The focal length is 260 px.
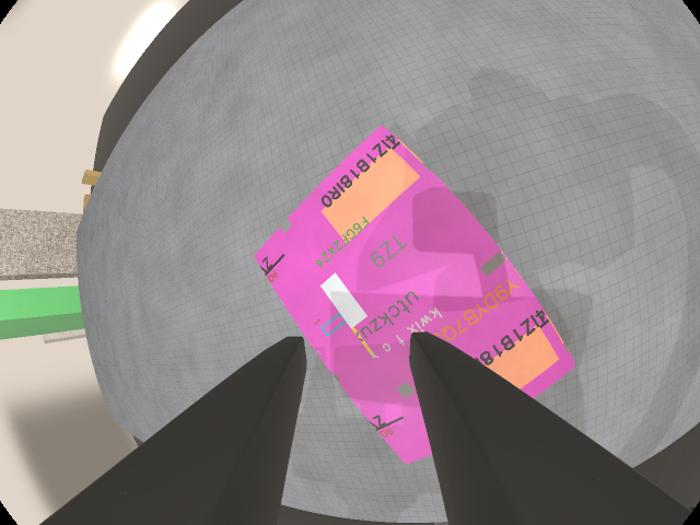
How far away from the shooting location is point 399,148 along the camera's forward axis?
0.14 m

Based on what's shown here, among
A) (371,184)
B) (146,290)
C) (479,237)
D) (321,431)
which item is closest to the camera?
(479,237)

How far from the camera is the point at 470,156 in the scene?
0.15 m

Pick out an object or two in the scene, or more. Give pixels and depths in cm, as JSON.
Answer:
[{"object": "book", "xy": [399, 281], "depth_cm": 14.4}]

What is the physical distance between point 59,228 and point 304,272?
2896 millimetres

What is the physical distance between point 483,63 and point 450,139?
2.92 inches

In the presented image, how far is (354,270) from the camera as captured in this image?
0.15 meters

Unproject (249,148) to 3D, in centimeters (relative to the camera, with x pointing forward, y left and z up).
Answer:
(21.7, 9.3, 10.6)

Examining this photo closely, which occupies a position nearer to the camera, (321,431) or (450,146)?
(450,146)

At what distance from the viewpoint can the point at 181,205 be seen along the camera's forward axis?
262 mm

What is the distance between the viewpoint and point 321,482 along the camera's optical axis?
0.637ft

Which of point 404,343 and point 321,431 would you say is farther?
point 321,431

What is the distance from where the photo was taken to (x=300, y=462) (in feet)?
0.66

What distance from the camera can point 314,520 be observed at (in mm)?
1093

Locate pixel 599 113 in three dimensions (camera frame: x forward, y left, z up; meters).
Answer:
(0.104, -0.178, 0.106)

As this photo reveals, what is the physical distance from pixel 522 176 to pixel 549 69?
0.324ft

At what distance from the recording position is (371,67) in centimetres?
17.1

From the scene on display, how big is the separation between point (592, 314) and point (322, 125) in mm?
237
